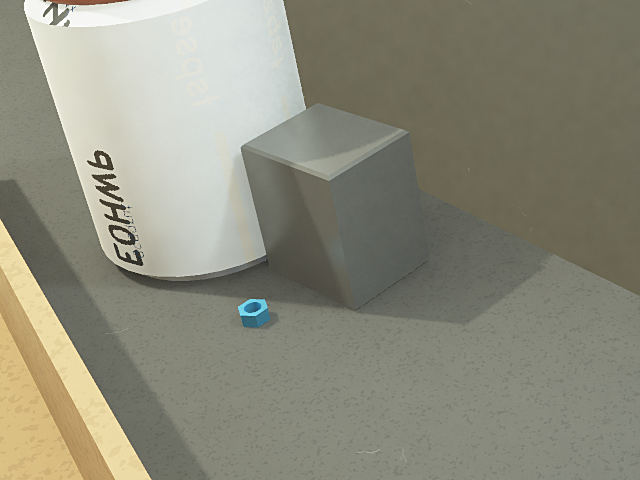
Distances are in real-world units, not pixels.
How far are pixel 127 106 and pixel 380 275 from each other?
0.102 meters

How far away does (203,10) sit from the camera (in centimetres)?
39.6

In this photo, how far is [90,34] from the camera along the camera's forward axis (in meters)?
0.396

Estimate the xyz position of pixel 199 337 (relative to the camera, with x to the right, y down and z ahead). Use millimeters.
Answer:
(-41, 33, 419)

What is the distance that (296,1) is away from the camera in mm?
844

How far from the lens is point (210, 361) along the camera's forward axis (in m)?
0.406

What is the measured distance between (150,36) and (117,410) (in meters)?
0.121

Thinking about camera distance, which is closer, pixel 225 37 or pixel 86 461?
pixel 86 461

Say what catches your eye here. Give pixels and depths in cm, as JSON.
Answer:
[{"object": "nut", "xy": [254, 313], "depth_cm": 41.6}]

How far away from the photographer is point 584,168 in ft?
2.179

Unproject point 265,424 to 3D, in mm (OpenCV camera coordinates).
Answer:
(-17, 56, 373)

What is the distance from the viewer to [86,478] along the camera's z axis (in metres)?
0.344

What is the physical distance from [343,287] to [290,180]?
0.133ft

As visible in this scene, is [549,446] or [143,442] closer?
[549,446]

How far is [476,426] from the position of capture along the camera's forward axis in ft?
1.162

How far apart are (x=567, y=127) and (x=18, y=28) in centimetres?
32.7

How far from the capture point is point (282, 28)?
42.9 cm

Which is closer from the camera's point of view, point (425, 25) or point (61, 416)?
point (61, 416)
